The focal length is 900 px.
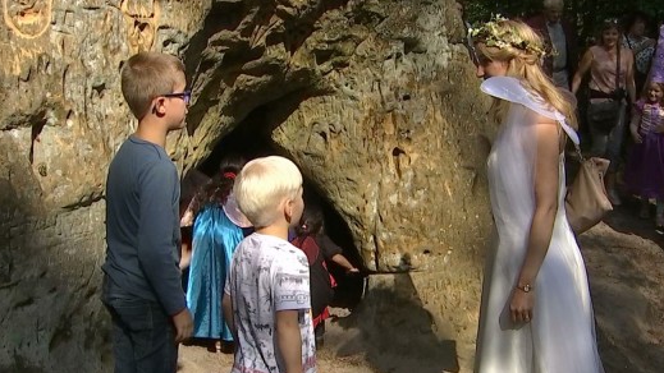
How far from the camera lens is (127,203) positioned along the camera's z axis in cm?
330

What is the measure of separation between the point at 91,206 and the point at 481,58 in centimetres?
202

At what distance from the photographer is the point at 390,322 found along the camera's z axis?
233 inches

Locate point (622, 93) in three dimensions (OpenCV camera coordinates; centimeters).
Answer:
(283, -90, 871)

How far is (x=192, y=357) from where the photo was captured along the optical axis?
5423 millimetres

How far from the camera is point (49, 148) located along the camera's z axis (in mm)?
4295

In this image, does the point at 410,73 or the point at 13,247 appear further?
the point at 410,73

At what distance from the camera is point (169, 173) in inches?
128

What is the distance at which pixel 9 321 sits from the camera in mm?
4123

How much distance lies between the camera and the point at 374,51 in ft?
19.5

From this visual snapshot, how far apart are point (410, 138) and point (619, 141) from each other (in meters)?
3.66

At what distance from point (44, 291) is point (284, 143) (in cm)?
227

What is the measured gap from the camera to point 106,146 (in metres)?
4.47

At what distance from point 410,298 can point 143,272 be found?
2932 millimetres

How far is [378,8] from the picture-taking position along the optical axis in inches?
232

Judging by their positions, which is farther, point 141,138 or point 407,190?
point 407,190

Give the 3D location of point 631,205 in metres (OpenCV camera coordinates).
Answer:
(2.98, 0.18, 8.88)

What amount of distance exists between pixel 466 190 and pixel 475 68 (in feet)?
3.20

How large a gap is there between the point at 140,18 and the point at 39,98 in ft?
2.36

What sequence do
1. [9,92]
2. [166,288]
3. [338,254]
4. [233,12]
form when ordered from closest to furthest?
[166,288] → [9,92] → [233,12] → [338,254]

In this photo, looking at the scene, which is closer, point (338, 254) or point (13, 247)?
point (13, 247)

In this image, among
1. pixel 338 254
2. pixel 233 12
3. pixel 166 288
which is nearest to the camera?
pixel 166 288

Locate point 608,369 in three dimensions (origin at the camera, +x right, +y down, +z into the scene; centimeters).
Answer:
(181, 120, 583)
